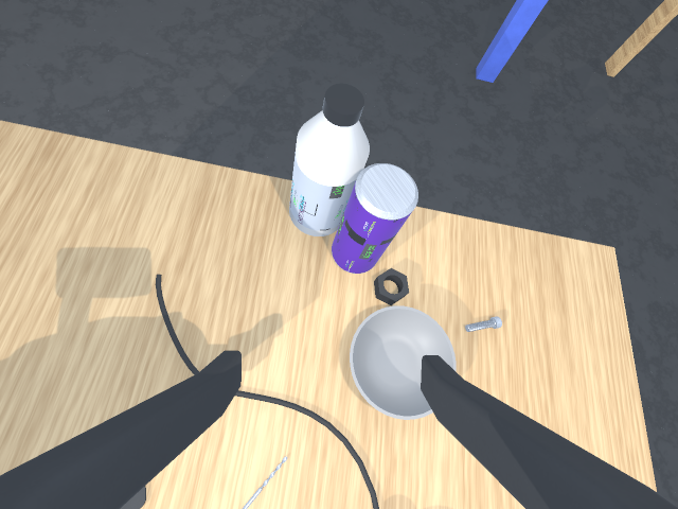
the bolt depth along approach from the gripper tips (centimeters):
26.5
the can alignment move from the gripper axis (centimeters):
3.2 to the right; 6.5 up
approach-axis distance from the fingertips to the bottle (centimeters):
17.7
TCP vertical move in camera frame for the drill bit:
down
end effector tip to the bowl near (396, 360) distance (centimeters):
25.9
